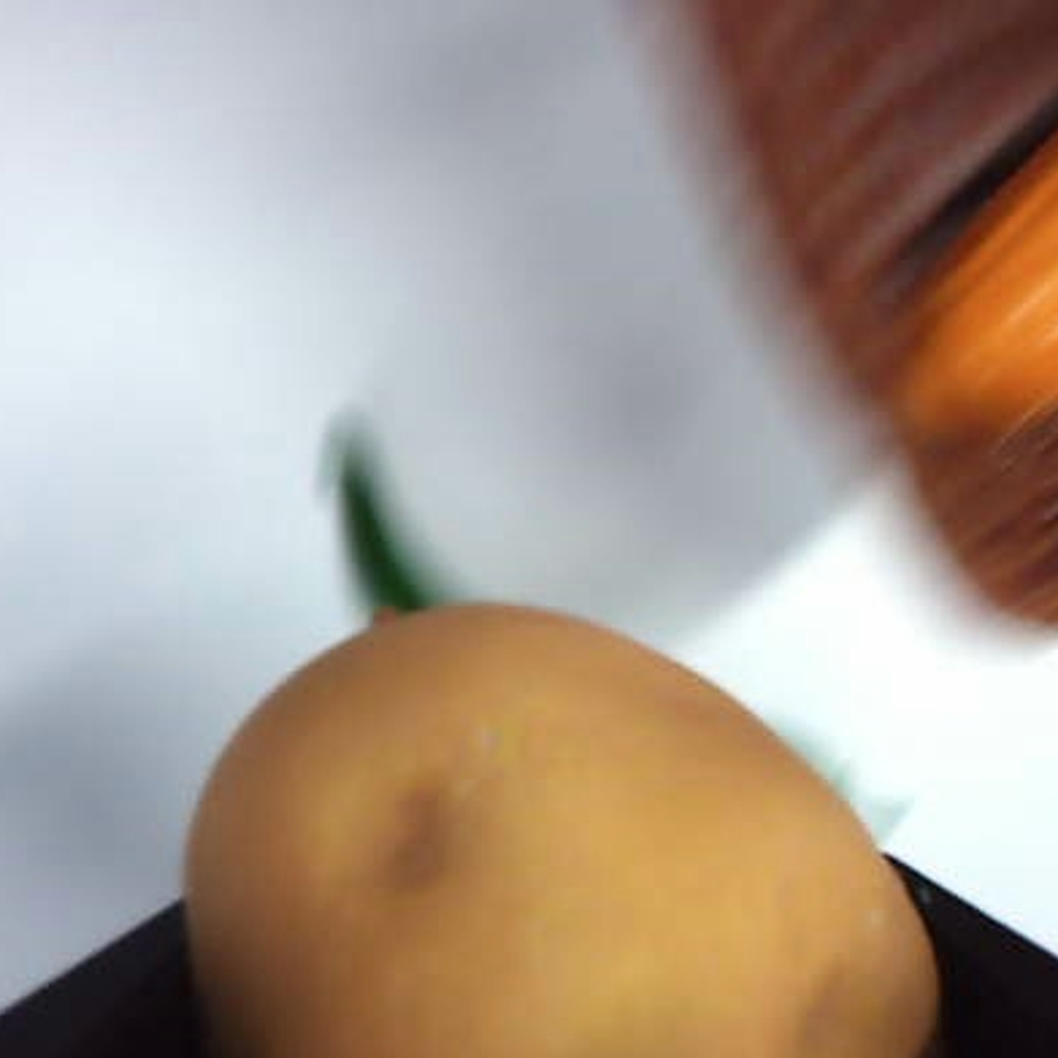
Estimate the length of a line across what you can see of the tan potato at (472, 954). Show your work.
Real span ≈ 6.2 cm
Endpoints: (197, 961), (927, 943)
Apparent span = √((927 - 197)² + (961 - 943)²) = 730 px
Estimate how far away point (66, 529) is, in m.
0.291
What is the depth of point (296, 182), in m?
0.319
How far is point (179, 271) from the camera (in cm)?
30.9
